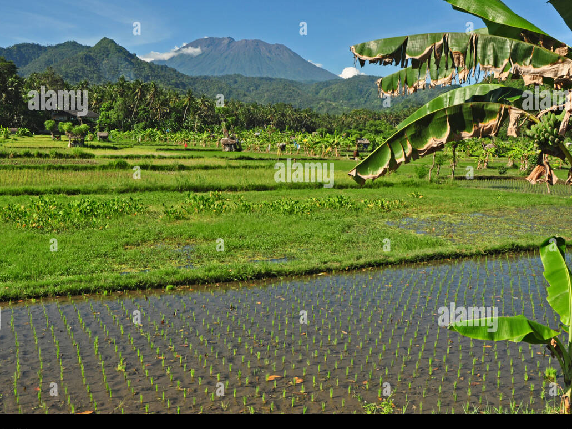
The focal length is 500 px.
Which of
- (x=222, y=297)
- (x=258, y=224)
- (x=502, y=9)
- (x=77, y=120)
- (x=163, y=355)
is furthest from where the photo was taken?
(x=77, y=120)

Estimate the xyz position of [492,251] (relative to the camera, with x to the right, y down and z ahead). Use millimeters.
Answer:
(5543, 994, 13202)

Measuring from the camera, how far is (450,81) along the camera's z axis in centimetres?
498

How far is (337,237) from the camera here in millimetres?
14248

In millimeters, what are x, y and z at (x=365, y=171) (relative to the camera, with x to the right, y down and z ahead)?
(814, -438, 5072)

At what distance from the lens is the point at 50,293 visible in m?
9.39

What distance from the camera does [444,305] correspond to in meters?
8.96

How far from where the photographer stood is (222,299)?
9.37m

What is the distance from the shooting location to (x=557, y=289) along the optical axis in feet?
14.4

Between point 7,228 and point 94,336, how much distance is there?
329 inches

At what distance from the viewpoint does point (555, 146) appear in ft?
13.3

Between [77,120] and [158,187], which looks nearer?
[158,187]

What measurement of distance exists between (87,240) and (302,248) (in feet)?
18.3

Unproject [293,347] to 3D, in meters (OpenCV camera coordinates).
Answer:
(0.11, 1.88, 7.10)

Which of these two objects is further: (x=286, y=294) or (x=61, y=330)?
(x=286, y=294)

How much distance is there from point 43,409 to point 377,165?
14.1ft

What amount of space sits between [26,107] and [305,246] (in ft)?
206

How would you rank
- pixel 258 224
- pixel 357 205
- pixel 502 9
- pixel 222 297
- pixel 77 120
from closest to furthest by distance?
pixel 502 9, pixel 222 297, pixel 258 224, pixel 357 205, pixel 77 120

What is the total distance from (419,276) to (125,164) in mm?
22978

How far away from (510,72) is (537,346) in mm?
4441

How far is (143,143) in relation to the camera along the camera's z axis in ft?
201

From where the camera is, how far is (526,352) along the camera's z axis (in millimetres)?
6807

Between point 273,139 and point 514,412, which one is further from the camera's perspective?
point 273,139
